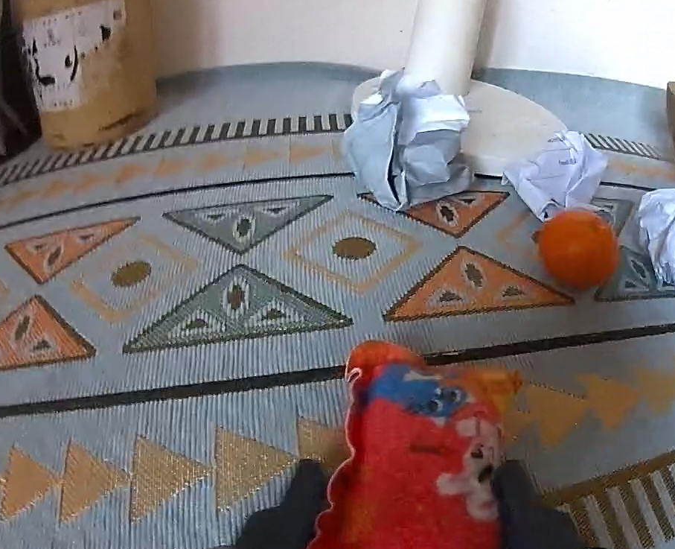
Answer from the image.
the red snack packet at pixel (414, 496) z distance from camera: 9.3 centimetres
pixel (187, 24) distance to camera: 32.3 centimetres
range to pixel (626, 311): 18.0 centimetres
more remote of pixel (337, 474) and pixel (170, 444): pixel (170, 444)
pixel (219, 10) depth value: 32.0 centimetres
pixel (474, 295) camera range: 18.1 centimetres
direct distance pixel (621, 129)–the red snack packet at pixel (414, 496): 41.6 centimetres
pixel (621, 129) camera depth: 36.2 centimetres
